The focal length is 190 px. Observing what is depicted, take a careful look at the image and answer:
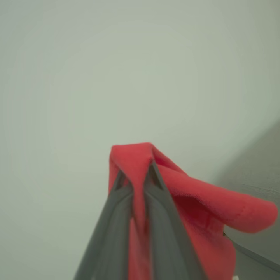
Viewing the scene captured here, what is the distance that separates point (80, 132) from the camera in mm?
396

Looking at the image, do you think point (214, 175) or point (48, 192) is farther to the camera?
point (214, 175)

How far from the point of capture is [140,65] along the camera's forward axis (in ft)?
1.449

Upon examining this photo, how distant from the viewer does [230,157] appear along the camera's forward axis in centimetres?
69.7

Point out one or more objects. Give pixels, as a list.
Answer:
- red cloth [188, 201]

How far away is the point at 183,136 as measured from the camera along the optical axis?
1.840ft

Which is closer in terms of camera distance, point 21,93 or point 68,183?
point 21,93

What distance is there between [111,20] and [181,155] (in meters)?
0.392

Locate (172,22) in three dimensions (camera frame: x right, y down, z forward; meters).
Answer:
(0.081, -0.297, 0.467)

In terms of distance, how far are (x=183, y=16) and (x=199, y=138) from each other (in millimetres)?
349

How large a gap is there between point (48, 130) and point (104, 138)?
0.387 feet

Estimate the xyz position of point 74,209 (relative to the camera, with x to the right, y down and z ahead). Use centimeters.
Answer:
(-14.2, 15.0, 41.5)

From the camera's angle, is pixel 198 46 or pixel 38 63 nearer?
pixel 38 63

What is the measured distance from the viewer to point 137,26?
0.418m

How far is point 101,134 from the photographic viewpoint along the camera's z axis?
422 millimetres

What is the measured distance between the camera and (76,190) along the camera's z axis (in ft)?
1.355

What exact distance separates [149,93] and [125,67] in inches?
3.44

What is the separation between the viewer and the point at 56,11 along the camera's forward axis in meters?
0.327
